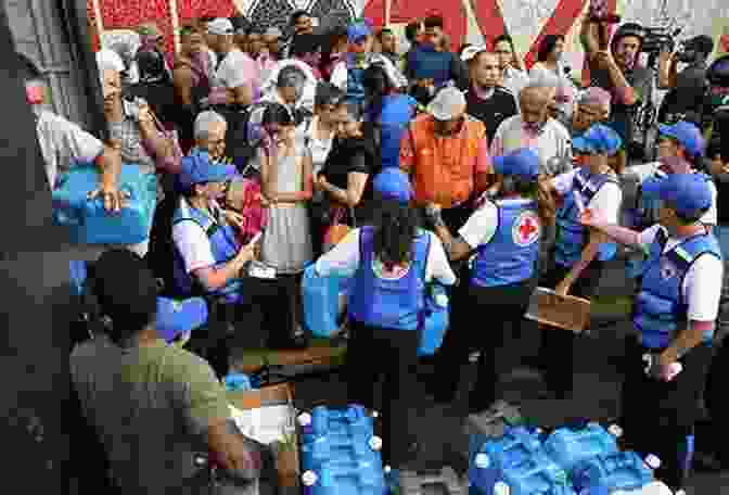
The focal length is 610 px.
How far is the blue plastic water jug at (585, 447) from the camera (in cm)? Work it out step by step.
Edge pixels: (547, 455), (609, 433)
Actual size ≈ 27.2 cm
Apparent size = √((609 − 547)² + (455 − 433)²) = 66 px
Distance from the camera = focal length × actual size ÷ apparent size = 610 × 27.2 ÷ 66 = 251.4 cm
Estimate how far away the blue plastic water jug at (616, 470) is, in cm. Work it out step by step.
Edge pixels: (572, 486), (650, 468)
Actual size ≈ 31.6 cm
Apparent size = √((650 − 572)² + (486 − 468)²) = 80 px
Distance from the camera = focal length × actual size ÷ apparent size = 610 × 31.6 ÷ 80 = 240.9 cm
